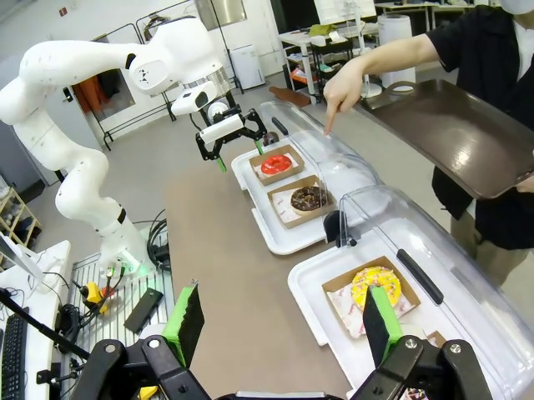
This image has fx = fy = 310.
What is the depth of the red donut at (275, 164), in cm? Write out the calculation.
Actual size ≈ 8.7 cm
Edges: (261, 169), (289, 159)
Size in pixels = √((289 - 261)² + (169 - 159)²) = 30 px
Distance from the camera = focal length × actual size / size in pixels = 310 × 8.7 / 30 = 89.9 cm
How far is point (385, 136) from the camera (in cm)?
238.9
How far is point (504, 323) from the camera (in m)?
0.40
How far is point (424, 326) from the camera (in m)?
0.47
